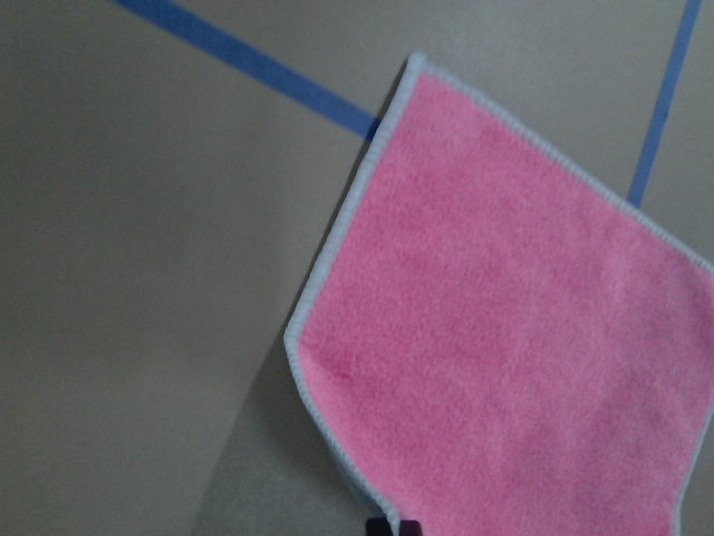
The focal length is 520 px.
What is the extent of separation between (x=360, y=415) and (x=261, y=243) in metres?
0.083

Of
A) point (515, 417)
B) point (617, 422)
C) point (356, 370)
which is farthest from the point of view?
point (617, 422)

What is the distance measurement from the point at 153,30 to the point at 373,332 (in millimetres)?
147

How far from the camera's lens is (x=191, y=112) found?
201mm

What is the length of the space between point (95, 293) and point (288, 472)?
104mm

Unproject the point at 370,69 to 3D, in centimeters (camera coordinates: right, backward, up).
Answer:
(0.6, -22.8, 8.8)

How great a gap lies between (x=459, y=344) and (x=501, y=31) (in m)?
0.152

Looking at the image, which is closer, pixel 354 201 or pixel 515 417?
pixel 354 201

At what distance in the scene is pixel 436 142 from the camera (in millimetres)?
238

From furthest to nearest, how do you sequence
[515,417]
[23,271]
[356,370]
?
[515,417] > [356,370] > [23,271]

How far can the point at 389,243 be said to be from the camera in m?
0.228

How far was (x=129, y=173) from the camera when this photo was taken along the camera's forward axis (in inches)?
7.61

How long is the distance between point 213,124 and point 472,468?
19.0cm

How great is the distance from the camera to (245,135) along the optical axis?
20.9cm

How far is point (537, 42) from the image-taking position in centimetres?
25.9

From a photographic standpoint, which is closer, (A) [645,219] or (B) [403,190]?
(B) [403,190]

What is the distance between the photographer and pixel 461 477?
240 millimetres

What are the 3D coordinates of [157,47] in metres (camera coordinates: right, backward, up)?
(-0.076, -0.196, 0.085)

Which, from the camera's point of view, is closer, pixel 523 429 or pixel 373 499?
pixel 373 499

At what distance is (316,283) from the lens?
21.6 cm

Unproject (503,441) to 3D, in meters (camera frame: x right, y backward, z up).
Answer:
(0.069, -0.245, -0.081)

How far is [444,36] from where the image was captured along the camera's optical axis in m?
0.240

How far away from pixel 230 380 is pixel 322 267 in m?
0.059
